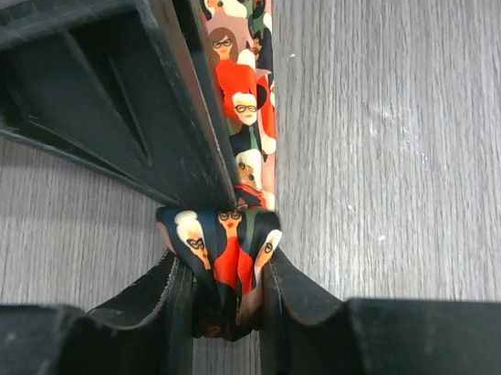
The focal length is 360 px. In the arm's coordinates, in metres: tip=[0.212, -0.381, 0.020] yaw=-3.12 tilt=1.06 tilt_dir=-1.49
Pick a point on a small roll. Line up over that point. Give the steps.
Small roll: pixel (221, 245)
Going straight down, the gripper lands at: (227, 245)
Gap right in the picture: about 0.003 m
Gap up in the picture: about -0.002 m
Picture right, in the arm's axes = (cos(yaw), sin(yaw)) = (cos(-3.12), sin(-3.12)) = (-1.000, -0.022)
Picture up, in the arm's axes = (-sin(yaw), cos(yaw)) = (0.022, -1.000)
Move = gap right * picture right + gap up * picture up = 0.003 * (-1.000, -0.022) + (-0.002) * (0.022, -1.000) = (-0.003, 0.002) m
Target = tip + move = (0.212, -0.381) + (-0.003, 0.002) = (0.209, -0.379) m
Length of the move = sqrt((-0.003)^2 + 0.002^2) = 0.004 m
Lined up before the move (within 0.02 m)? 0.004 < 0.02, so yes
